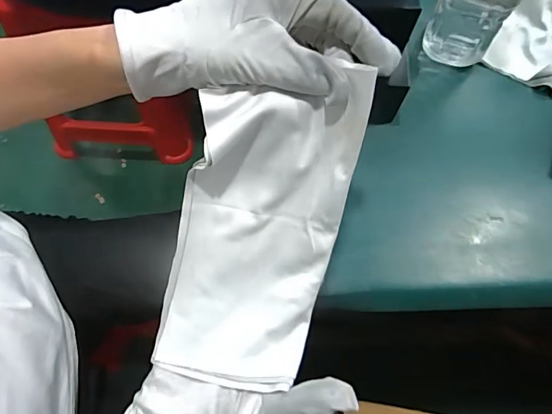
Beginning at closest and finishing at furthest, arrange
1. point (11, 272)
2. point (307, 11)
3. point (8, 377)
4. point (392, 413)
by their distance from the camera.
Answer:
point (307, 11), point (8, 377), point (11, 272), point (392, 413)

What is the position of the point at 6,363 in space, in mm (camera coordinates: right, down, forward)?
(-235, 137, 357)

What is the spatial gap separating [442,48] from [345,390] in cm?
37.4

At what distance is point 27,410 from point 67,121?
34.24 inches

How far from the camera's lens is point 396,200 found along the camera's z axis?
1.428ft

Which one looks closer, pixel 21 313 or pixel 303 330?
pixel 303 330

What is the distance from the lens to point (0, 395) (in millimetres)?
347

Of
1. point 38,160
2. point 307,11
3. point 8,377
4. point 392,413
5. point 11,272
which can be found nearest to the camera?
point 307,11

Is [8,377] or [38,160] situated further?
[38,160]

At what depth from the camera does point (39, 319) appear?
39.2 cm

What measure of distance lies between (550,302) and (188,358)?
1.047 ft

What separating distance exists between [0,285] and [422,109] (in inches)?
17.78

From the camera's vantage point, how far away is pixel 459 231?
44.2cm

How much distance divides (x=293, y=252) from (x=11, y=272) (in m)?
0.29

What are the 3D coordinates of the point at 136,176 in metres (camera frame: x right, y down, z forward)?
(-0.407, -0.089, 1.227)

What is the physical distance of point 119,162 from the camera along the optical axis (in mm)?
1221

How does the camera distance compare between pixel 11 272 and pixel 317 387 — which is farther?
pixel 11 272

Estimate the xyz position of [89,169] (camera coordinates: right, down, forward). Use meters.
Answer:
(-0.546, -0.109, 1.217)

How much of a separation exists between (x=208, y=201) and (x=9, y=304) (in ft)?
0.73

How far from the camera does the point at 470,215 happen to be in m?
0.45

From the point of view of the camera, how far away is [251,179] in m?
0.30

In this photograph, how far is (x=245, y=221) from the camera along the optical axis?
0.30m

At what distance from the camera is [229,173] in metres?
0.30
